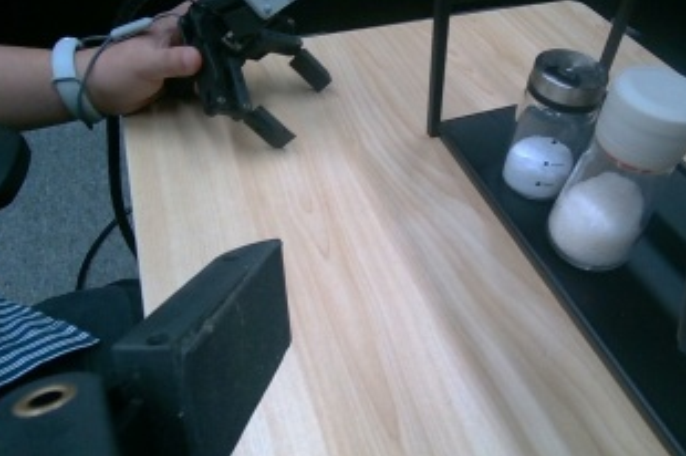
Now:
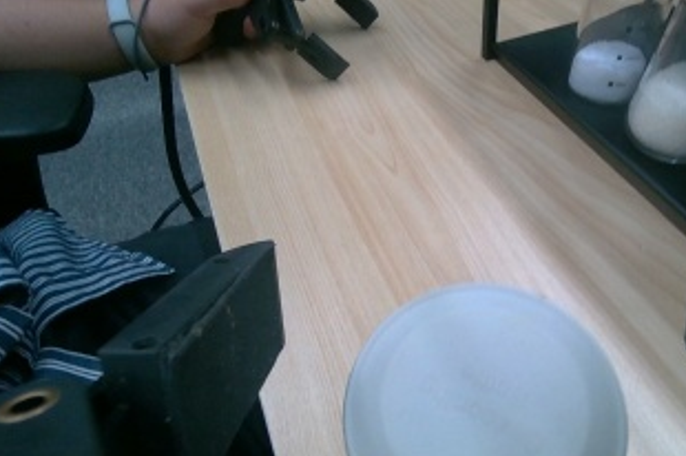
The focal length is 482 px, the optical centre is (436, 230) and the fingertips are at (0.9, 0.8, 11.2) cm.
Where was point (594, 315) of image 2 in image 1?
[493, 424]
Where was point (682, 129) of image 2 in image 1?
[592, 245]
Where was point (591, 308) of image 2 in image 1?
[492, 417]
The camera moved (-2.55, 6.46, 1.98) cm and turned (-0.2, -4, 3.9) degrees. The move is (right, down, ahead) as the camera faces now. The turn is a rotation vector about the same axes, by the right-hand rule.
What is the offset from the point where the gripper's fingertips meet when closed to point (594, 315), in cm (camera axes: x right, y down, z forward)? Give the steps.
Match in image 1: (493, 424)
Lens distortion: small
Corrected for the turn = (493, 424) rotated by (0.2, 4, -3.9) degrees = (541, 419)
Shift in y = 419 - 315 = 104 px
Pixels from centre = 419 - 230 = 189 px
Depth = (focal length * move down - pixels from centre * move ahead) / shift = (482 * 6.46 - 189 * 1.98) / 104 = (3113.72 - 374.22) / 104 = 2739.5 / 104 = 26.3 cm
Right of the camera = (x - centre x) * depth / focal length = (594 - 436) * 26.3 / 482 = 8.6 cm
Down from the camera = (y - centre y) * depth / focal length = (315 - 230) * 26.3 / 482 = 4.6 cm
From the fingertips = (right, down, depth) - fingertips = (8.6, 4.6, 26.3) - (0.9, 0.8, 11.2) = (7.7, 3.8, 15.1) cm
Between the fingers? no
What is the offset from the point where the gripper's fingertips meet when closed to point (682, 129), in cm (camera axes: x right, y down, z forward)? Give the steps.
Match in image 1: (592, 245)
Lens distortion: small
Corrected for the turn = (592, 245) rotated by (0.2, 4, -3.9) degrees = (631, 232)
Shift in y = 232 - 129 = 103 px
Pixels from centre = 232 - 230 = 2 px
Depth = (focal length * move down - pixels from centre * move ahead) / shift = (482 * 6.46 - 2 * 1.98) / 103 = (3113.72 - 3.96) / 103 = 3109.76 / 103 = 30.2 cm
Right of the camera: about 15.6 cm
Down from the camera: about -6.4 cm
From the fingertips = (right, down, depth) - fingertips = (15.6, -6.4, 30.2) - (0.9, 0.8, 11.2) = (14.7, -7.2, 19.0) cm
Between the fingers? no
